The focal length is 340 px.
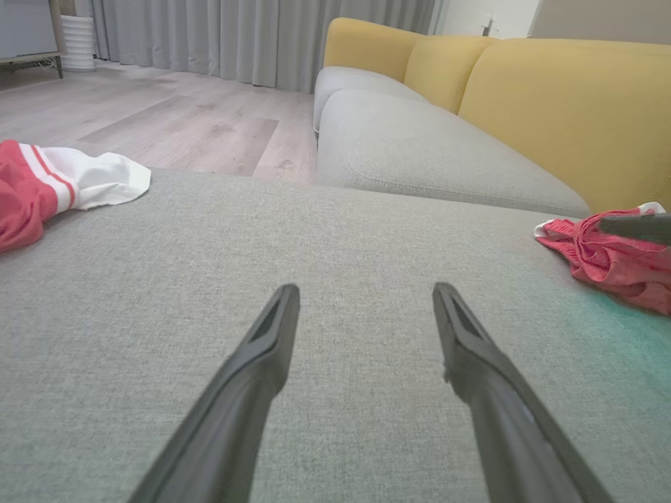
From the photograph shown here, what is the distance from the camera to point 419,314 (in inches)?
9.02

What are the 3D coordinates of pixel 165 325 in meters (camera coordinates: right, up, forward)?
(-0.096, -0.042, 0.198)

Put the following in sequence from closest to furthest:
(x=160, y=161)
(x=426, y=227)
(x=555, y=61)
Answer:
(x=426, y=227), (x=555, y=61), (x=160, y=161)

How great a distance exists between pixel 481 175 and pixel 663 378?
1.725 feet

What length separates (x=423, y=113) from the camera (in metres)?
1.128

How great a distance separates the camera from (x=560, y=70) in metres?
0.922

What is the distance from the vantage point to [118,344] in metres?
0.185

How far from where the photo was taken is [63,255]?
24.2 centimetres

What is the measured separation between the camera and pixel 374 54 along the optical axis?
255.0 centimetres

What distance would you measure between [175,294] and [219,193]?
0.167 metres

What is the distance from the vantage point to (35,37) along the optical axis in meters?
2.122

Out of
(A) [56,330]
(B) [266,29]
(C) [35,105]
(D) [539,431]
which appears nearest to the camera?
(D) [539,431]

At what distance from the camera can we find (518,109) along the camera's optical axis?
109.4 cm

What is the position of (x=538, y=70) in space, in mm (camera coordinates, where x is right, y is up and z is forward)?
(632, 568, 1024)

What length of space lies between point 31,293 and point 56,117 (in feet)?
6.499

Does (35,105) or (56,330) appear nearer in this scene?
(56,330)

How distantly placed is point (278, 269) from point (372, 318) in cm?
7.9

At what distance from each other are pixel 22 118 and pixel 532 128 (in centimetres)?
210.3

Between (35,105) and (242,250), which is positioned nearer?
(242,250)

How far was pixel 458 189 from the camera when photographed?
2.071 feet

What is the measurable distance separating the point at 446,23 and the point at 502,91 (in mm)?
2014

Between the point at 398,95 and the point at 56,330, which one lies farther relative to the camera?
the point at 398,95

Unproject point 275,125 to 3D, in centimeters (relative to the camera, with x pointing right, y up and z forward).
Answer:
(-36.4, 78.0, 218.4)
